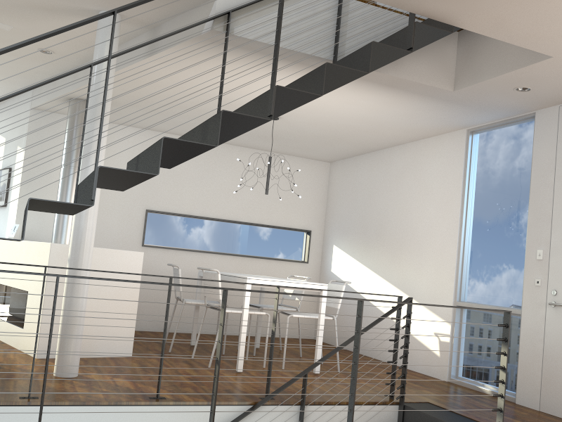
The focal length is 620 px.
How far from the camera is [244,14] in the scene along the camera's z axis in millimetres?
3857

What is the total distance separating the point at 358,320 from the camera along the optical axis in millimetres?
2984

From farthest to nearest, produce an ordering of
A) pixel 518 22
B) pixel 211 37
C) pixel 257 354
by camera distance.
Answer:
pixel 257 354 > pixel 211 37 > pixel 518 22

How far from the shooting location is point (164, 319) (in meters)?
6.92

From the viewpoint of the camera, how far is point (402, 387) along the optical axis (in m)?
4.14

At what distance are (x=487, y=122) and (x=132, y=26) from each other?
2910mm

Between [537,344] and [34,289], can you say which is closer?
[537,344]

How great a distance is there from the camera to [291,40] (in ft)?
13.0

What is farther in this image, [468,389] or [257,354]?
[257,354]

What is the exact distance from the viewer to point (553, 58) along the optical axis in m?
3.62

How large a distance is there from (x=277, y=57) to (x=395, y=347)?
7.52ft

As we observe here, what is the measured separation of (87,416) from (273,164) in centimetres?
455

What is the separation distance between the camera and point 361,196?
6.99m

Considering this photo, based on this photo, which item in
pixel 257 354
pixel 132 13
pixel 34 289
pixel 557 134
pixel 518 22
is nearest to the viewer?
pixel 518 22

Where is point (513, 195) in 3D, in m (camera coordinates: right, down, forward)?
(1.85, -0.12, 4.89)

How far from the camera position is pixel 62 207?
9.19 ft

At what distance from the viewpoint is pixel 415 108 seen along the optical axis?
499 cm

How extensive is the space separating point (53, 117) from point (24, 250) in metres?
2.00

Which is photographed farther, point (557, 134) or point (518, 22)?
point (557, 134)

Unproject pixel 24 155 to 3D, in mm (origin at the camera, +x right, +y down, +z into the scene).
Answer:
(-2605, -560, 6456)

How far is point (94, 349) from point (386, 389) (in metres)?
2.25

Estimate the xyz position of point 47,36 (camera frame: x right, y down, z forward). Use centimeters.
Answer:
(-94, -70, 256)

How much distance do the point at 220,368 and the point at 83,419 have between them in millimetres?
1577
